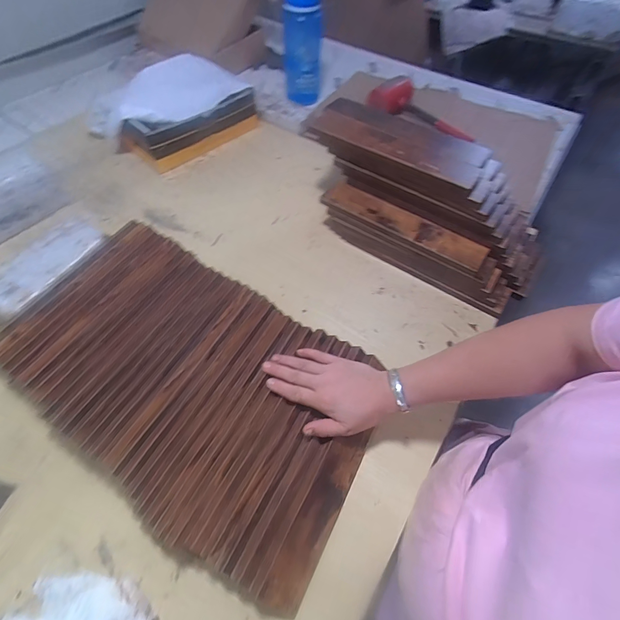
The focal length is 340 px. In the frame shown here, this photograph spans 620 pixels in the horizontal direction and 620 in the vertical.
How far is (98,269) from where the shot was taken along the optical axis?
22.45 inches

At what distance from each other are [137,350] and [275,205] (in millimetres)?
414

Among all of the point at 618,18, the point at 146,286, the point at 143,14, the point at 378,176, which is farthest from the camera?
the point at 618,18

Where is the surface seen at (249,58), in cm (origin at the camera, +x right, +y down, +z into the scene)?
(-22.4, -92.6, 125.5)

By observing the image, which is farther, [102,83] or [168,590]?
[102,83]

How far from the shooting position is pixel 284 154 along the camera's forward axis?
34.03 inches

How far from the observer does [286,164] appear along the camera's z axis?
84.8cm

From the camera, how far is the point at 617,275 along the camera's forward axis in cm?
202.9

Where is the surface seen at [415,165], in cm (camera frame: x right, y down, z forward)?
(17.4, -23.9, 56.6)

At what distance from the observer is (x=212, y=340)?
0.51 m

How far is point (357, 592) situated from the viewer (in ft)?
1.30

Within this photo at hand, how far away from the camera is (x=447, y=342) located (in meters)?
0.57

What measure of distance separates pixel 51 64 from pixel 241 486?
4.709 ft

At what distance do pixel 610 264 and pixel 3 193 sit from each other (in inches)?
108.11

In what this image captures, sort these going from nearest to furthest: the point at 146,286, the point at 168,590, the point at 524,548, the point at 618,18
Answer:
the point at 524,548 → the point at 168,590 → the point at 146,286 → the point at 618,18

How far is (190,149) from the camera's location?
0.82 metres

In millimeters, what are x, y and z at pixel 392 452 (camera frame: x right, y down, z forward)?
(117, 201, 483)

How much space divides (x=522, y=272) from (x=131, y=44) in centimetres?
138.0

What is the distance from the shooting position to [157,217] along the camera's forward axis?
2.440ft

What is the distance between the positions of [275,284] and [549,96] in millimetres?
1843

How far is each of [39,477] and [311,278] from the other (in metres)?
0.49

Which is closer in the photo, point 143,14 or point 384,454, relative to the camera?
point 384,454

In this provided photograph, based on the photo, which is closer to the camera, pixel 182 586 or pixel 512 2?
pixel 182 586
